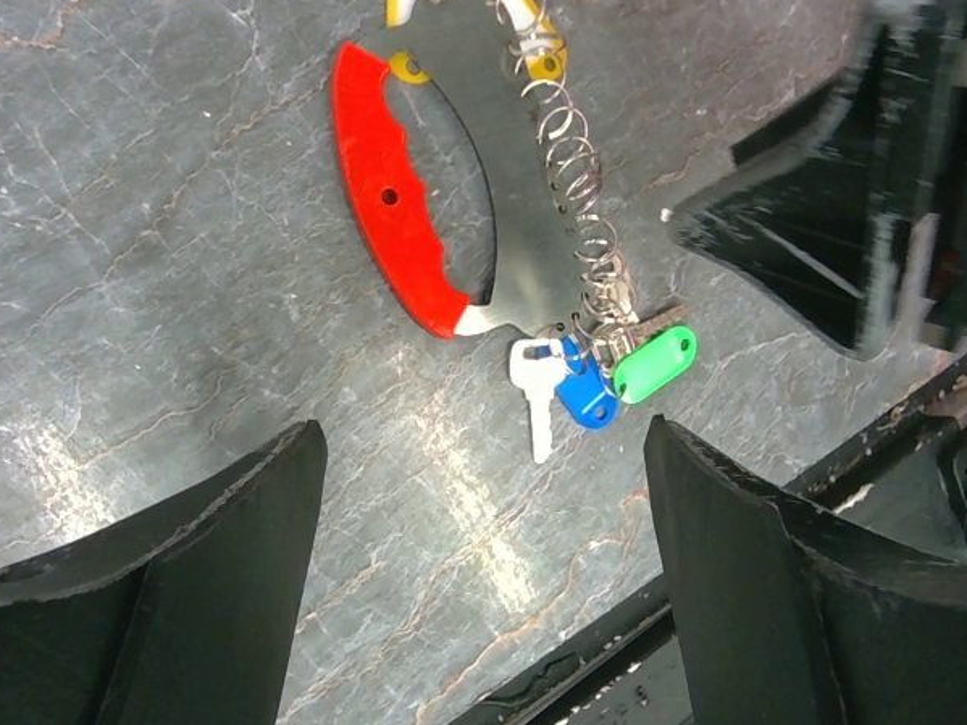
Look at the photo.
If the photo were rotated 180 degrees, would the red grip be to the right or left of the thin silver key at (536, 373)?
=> right
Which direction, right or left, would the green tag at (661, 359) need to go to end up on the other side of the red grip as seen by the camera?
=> left
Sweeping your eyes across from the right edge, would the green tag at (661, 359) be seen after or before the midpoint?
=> before
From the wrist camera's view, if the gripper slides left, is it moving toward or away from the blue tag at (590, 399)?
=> away from
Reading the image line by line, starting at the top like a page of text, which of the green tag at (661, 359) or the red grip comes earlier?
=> the red grip
